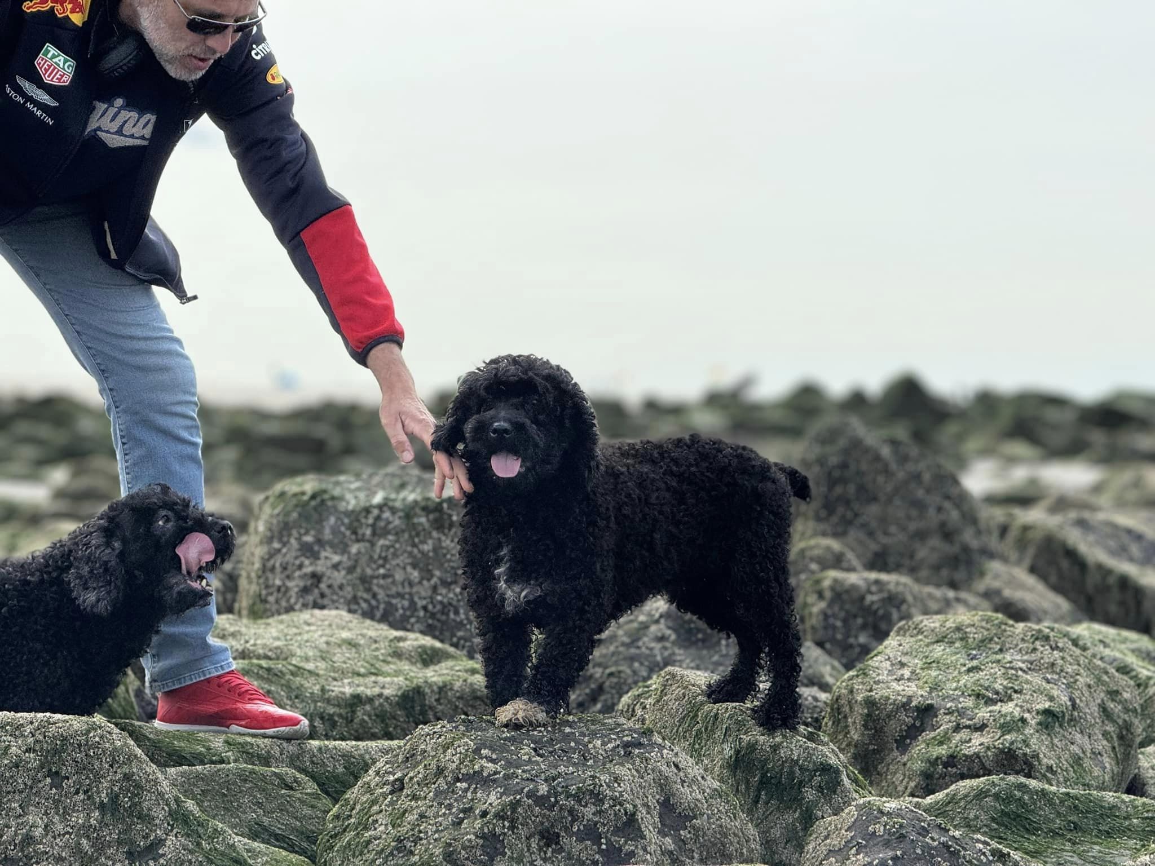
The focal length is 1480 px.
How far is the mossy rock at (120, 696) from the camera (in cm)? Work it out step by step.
Opposite edges: (128, 669), (128, 719)
Real size ≈ 23.1 cm
Size in the image = 719 - 669 = 50 px
Distance = focal length · real size / size in the image = 1480 · 23.1 / 50 = 683.8 cm
